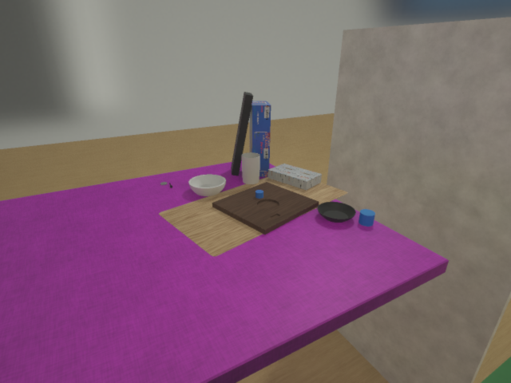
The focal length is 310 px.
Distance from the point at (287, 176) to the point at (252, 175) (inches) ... 3.7
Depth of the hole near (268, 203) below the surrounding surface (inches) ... 0.2
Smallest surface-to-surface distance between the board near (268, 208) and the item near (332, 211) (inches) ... 0.7
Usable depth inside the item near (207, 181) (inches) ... 0.9
